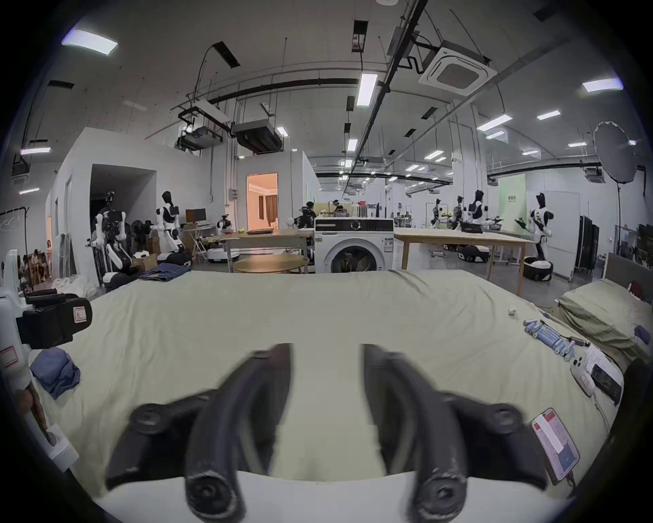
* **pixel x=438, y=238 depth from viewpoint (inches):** 51.3
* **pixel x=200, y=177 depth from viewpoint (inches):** 190.4
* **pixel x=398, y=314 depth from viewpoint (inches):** 21.5
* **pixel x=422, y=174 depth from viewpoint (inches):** 284.9
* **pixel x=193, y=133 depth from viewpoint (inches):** 147.3
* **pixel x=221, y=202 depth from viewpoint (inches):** 210.0
